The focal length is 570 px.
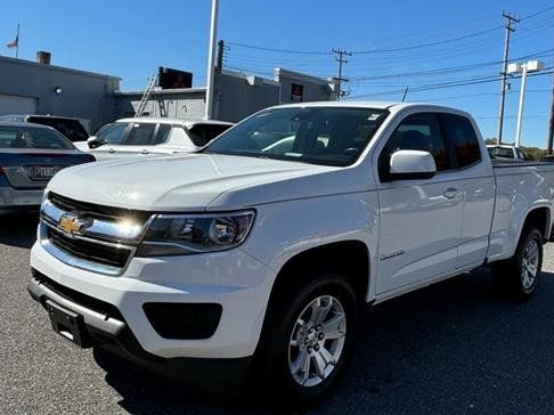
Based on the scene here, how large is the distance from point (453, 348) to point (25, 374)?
3031mm

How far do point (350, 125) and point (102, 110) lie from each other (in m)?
28.4

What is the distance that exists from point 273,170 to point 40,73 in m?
27.3

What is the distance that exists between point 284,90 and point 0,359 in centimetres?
2563

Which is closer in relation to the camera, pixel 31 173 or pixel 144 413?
pixel 144 413

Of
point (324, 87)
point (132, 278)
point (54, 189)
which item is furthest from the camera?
point (324, 87)

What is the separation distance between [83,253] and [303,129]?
1.91 m

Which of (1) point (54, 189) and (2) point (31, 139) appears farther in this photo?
(2) point (31, 139)

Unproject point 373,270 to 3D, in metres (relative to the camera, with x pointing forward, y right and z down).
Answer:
(3.64, 0.61, 0.40)

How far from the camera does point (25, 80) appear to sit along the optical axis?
88.6ft

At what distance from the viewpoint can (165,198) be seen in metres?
2.84

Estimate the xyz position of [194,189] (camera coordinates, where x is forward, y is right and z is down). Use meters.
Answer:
(2.91, -0.41, -0.09)

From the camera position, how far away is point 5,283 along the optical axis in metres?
5.60

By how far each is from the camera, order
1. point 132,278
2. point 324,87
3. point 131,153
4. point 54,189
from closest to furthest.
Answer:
point 132,278 → point 54,189 → point 131,153 → point 324,87

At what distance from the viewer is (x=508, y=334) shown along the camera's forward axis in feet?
15.8

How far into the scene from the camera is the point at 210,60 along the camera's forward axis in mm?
15723

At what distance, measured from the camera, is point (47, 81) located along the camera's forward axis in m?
27.9

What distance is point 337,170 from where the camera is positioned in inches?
135

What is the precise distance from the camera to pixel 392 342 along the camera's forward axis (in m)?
4.53

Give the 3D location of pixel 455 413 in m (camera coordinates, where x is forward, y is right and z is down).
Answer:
(3.41, 1.06, 1.22)

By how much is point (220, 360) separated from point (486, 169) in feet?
10.4

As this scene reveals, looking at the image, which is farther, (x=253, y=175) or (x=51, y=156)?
(x=51, y=156)

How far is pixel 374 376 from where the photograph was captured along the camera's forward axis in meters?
3.87
